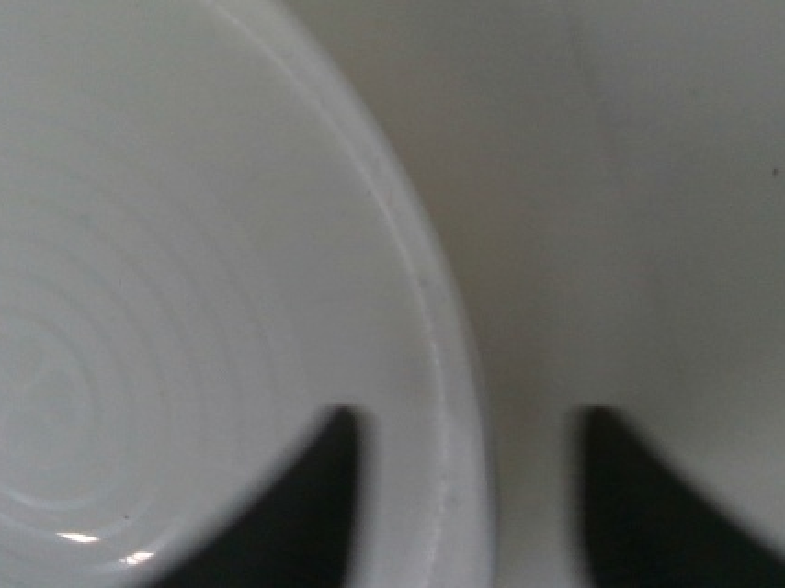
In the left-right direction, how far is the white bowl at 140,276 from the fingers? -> 0.052 metres left or so.
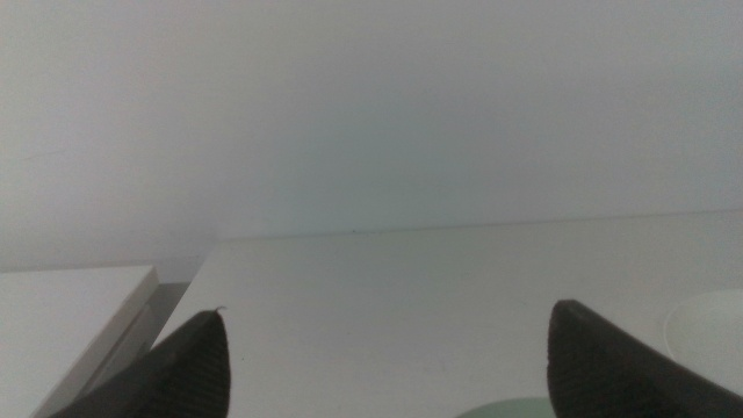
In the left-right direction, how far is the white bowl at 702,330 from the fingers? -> 0.263 metres right or so.
